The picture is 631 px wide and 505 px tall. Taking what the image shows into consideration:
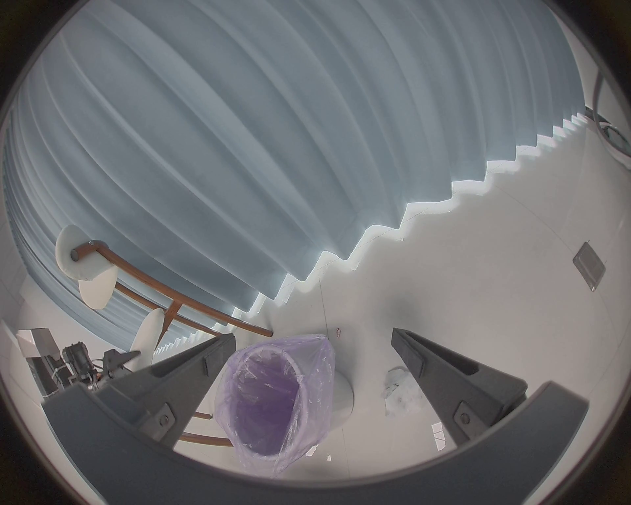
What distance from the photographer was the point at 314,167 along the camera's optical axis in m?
0.444

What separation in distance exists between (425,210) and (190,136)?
0.802m

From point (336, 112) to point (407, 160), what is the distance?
0.254 m

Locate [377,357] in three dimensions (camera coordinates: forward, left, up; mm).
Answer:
(390, -167, -274)

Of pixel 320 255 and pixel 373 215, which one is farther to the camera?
pixel 320 255

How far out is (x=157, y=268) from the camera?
53.5 centimetres

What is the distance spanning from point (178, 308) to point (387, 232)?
0.768 meters

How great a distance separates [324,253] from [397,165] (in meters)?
0.433

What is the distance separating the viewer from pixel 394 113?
33.6 cm

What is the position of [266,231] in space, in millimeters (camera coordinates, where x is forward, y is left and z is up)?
(551, 159, 73)

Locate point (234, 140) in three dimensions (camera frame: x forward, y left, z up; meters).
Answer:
(0.345, 0.193, 0.275)

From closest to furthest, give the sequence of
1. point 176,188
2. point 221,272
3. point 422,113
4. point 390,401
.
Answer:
1. point 390,401
2. point 422,113
3. point 176,188
4. point 221,272

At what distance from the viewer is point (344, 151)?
0.413 meters

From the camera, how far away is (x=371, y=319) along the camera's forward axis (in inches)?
18.11

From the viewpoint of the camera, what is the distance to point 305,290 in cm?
68.3

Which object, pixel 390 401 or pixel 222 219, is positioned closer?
pixel 390 401

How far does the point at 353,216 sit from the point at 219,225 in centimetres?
48.0

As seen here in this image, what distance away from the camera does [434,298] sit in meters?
0.389

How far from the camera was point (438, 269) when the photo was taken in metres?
0.425

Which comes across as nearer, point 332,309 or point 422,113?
point 422,113

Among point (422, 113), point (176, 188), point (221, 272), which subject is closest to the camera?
point (422, 113)

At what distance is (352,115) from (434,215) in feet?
1.452

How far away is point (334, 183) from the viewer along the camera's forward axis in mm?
500
